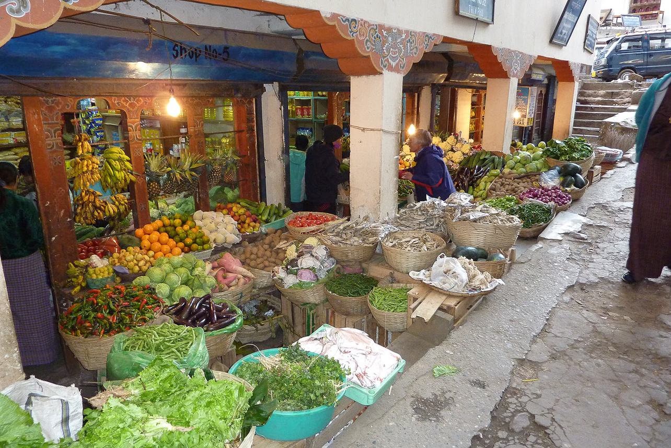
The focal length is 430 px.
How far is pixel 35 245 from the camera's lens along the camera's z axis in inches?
180

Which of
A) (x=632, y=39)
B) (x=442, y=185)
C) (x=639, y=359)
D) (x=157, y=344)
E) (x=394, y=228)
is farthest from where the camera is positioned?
(x=632, y=39)

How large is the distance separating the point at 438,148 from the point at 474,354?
3.62 m

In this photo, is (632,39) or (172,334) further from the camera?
(632,39)

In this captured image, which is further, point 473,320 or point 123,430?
point 473,320

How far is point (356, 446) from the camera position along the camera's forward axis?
2.58 meters

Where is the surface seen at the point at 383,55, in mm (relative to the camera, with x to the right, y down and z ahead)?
(539, -1876, 4836)

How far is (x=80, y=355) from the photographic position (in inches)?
140

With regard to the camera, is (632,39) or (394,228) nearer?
(394,228)

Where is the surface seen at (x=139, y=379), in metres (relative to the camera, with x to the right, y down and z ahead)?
(-0.96, 0.76, 2.12)

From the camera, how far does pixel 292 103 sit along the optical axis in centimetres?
1176

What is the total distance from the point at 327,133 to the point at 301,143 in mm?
1240

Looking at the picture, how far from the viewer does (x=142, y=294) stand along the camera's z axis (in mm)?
3926

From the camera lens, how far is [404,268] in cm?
443

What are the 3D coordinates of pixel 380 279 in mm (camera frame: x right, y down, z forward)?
(489, 612, 4746)

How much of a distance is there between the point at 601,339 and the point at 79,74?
5.57m

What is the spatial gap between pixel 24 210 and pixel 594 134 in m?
14.6

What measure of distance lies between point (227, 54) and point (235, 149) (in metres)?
1.71

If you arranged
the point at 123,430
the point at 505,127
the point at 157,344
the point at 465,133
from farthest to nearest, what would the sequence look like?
the point at 465,133, the point at 505,127, the point at 157,344, the point at 123,430

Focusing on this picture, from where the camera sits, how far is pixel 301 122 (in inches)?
475

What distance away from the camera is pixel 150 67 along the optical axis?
5000 millimetres

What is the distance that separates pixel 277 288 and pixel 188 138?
2.81 meters

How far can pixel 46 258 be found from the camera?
4.84 m
